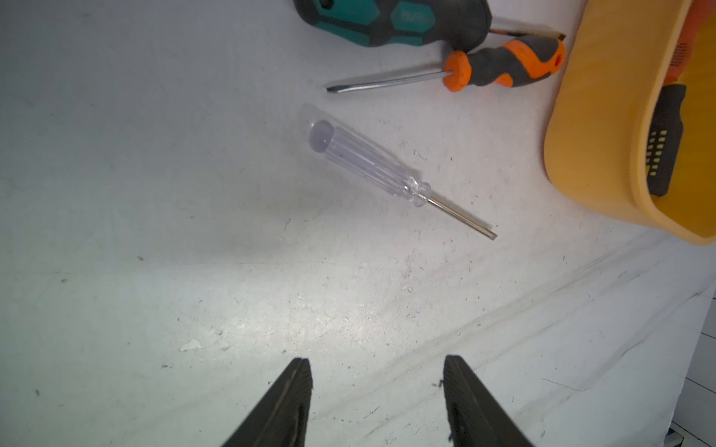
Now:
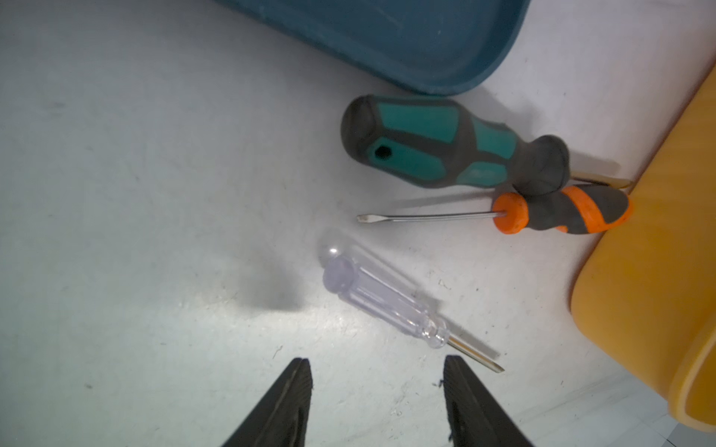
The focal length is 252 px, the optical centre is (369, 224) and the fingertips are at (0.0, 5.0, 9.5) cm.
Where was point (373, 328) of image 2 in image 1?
[365, 200]
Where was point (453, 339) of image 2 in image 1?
[438, 202]
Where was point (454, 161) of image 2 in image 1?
[384, 1]
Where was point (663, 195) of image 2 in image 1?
[594, 36]
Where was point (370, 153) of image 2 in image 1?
[317, 4]
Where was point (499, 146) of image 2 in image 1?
out of view
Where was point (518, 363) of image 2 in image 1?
[512, 236]
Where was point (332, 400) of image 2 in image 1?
[345, 275]
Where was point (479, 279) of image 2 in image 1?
[450, 148]
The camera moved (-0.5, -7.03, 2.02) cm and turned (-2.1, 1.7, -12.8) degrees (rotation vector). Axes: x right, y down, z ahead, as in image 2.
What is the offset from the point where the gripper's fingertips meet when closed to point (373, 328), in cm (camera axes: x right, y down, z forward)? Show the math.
In image 1: (365, 200)
Lens distortion: small
Without the rotation = (365, 200) rotated by (2.1, -1.7, 12.8) degrees = (364, 190)
Shift in y = 190 − 328 = -138 px
Pixels from centre = 190 − 224 = -34 px
Depth = (focal length × move down − pixels from centre × move ahead) / shift = (252 × (-7.03) − (-34) × 2.02) / (-138) = (-1771.56 − (-68.68)) / (-138) = -1702.88 / (-138) = 12.3 cm
Right of the camera ≈ 0.2 cm
Down from the camera ≈ 4.8 cm
Offset = (right, down, depth) − fingertips = (0.2, 4.8, 12.3) − (0.0, 5.0, 9.5) = (0.2, -0.2, 2.8) cm
Between the fingers? no
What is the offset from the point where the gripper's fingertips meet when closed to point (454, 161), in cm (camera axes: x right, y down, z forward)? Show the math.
In image 1: (384, 1)
Lens distortion: small
Without the rotation = (384, 1) rotated by (2.1, -1.7, 12.8) degrees = (428, -7)
Shift in y = -7 − 161 = -168 px
Pixels from centre = -7 − 224 = -231 px
Depth = (focal length × move down − pixels from centre × move ahead) / shift = (252 × (-7.03) − (-231) × 2.02) / (-168) = (-1771.56 − (-466.62)) / (-168) = -1304.94 / (-168) = 7.8 cm
Right of the camera = (x − centre x) × depth / focal length = (454 − 369) × 7.8 / 252 = 2.6 cm
Down from the camera = (y − centre y) × depth / focal length = (161 − 224) × 7.8 / 252 = -1.9 cm
Offset = (right, down, depth) − fingertips = (2.6, -1.9, 7.8) − (0.0, 5.0, 9.5) = (2.6, -6.9, -1.7) cm
Between the fingers? no
